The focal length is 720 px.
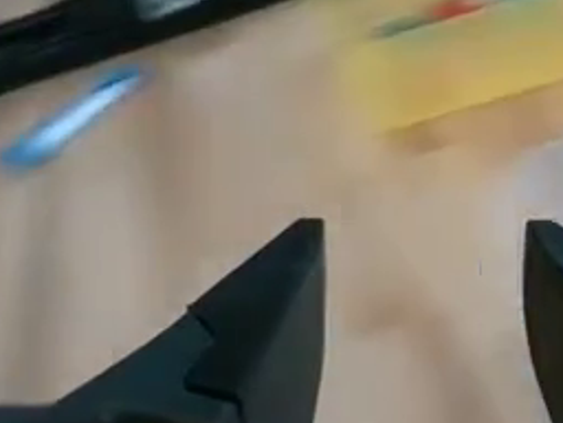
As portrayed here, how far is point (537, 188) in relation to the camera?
1.140 ft

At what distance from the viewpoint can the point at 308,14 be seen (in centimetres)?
51.1

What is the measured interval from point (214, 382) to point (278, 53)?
17.29 inches

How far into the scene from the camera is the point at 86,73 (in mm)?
534

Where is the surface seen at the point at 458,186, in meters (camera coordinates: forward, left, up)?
(0.363, -0.092, 0.013)

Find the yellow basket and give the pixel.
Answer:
(487, 1)

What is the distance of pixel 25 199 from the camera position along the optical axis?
451mm

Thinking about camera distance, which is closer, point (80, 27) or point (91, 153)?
point (91, 153)

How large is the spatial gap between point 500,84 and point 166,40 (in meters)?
0.261

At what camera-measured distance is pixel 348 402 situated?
0.302 meters

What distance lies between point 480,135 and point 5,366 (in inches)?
10.43

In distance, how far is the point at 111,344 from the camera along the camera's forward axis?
358mm

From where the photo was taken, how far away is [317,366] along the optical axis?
0.323ft

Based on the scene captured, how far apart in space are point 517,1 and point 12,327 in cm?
30.4

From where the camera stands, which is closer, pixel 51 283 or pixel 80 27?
pixel 51 283

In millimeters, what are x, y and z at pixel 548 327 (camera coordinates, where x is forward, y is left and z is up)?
(92, -35, -15)

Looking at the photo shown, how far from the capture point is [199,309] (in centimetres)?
7.8

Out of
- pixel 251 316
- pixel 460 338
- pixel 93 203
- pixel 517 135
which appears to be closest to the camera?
pixel 251 316
